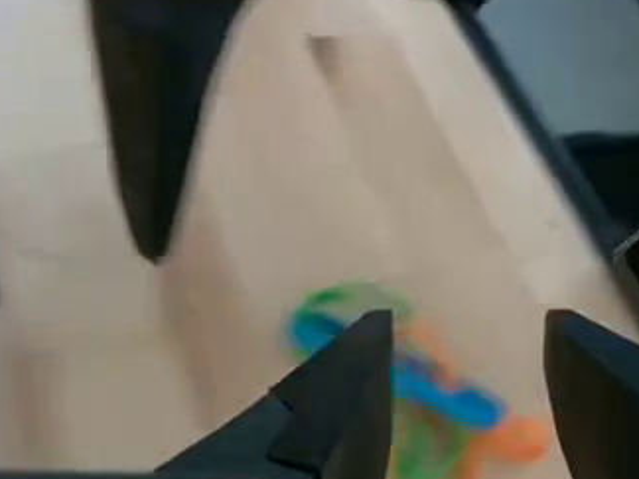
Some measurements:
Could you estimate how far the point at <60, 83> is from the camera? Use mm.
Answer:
258 millimeters
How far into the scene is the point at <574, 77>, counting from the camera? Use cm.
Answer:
172.0 centimeters
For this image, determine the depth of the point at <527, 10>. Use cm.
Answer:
183.8 centimeters
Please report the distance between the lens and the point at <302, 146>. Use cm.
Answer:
26.9 centimeters
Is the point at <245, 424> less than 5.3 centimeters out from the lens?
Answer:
nope
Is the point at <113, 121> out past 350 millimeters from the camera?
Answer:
nope
